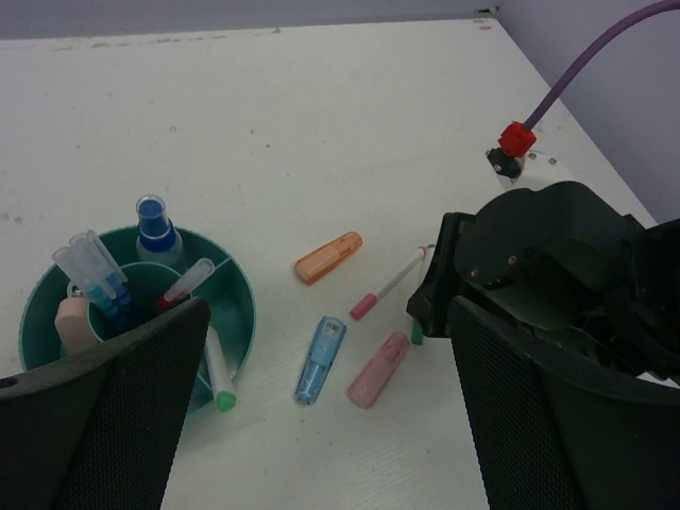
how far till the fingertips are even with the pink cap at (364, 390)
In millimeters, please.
83 millimeters
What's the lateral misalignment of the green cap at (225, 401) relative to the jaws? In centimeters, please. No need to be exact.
left: 7 centimeters
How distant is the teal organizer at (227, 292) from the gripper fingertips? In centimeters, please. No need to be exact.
24 centimeters
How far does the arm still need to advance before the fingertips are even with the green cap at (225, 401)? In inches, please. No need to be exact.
1 inch
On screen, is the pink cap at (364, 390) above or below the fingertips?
below
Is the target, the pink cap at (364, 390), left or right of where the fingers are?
right
